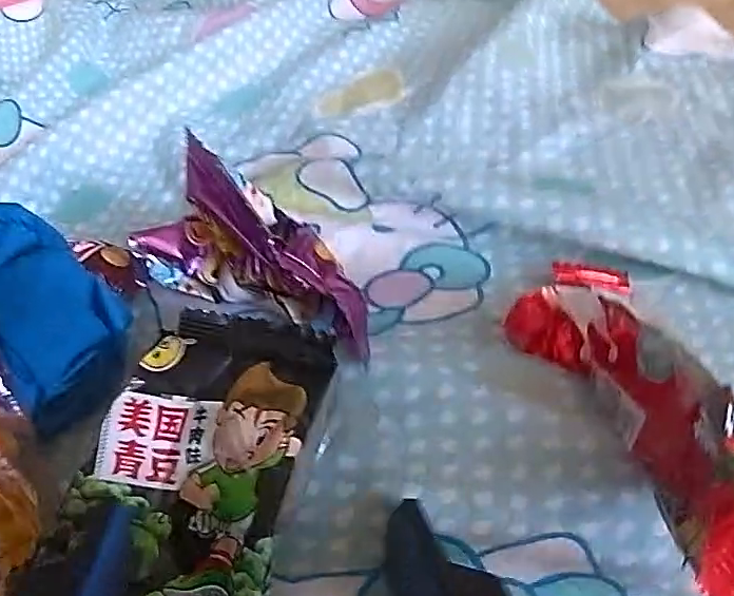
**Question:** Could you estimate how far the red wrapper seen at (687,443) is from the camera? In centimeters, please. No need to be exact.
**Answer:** Roughly 10 cm

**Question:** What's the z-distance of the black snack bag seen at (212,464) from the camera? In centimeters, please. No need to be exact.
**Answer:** Roughly 12 cm

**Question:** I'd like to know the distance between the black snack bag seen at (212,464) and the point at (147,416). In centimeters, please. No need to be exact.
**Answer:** Roughly 2 cm

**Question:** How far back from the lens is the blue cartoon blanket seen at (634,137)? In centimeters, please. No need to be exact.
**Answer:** Roughly 20 cm

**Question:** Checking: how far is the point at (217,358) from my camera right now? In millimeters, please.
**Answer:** Roughly 140 mm

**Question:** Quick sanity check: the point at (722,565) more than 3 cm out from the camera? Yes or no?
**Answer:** Yes

